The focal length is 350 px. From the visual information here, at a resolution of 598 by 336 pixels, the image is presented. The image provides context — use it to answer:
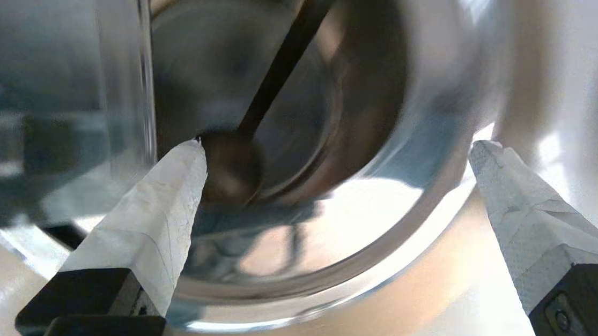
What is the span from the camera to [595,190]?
0.692ft

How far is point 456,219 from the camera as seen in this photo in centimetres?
19.1

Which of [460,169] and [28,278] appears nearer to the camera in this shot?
[28,278]

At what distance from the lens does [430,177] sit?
18.8 cm

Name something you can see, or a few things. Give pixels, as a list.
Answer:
- black knob [230,170]

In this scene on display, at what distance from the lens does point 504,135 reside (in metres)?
0.19

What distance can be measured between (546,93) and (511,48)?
3.6 centimetres

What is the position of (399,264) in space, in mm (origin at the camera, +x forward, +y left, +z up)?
(184, -54, -52)

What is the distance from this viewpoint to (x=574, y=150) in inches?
8.08

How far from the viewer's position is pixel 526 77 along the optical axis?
0.634ft

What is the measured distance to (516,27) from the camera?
18.8 centimetres

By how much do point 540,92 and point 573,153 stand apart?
4.5 centimetres

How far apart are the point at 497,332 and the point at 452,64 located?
0.521ft

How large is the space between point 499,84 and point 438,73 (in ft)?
0.12

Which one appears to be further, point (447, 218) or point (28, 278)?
point (447, 218)

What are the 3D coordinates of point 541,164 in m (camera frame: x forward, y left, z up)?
(0.201, -0.144, 0.002)

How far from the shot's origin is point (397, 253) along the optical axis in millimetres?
184
